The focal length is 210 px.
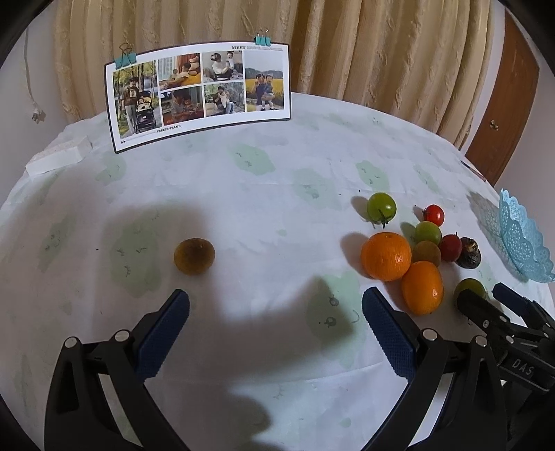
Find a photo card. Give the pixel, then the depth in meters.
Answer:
(199, 94), 0.254 meters

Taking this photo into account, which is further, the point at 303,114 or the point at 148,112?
the point at 303,114

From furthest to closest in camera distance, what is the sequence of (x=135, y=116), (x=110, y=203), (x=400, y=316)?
1. (x=135, y=116)
2. (x=110, y=203)
3. (x=400, y=316)

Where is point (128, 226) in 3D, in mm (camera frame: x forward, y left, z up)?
(158, 130, 3)

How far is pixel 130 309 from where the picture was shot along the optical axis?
0.113m

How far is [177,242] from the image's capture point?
15.5 cm

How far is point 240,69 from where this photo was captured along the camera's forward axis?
25.7 cm

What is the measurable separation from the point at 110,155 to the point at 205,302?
27.3 cm

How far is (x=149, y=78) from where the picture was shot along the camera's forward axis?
0.205m

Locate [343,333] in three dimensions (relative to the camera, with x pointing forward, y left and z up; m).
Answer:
(0.122, -0.045, -0.068)

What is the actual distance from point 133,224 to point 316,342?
17.4 centimetres

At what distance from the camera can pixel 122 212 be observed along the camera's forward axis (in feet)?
0.548

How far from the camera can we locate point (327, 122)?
1.159ft

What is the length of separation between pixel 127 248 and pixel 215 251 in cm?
7.7

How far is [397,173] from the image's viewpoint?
0.266 metres

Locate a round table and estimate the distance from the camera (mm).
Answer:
(242, 194), 197 mm

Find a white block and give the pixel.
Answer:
[57,158]

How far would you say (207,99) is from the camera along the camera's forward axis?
263mm

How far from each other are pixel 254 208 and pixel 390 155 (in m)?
0.262

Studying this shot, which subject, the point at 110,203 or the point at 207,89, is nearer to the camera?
the point at 110,203
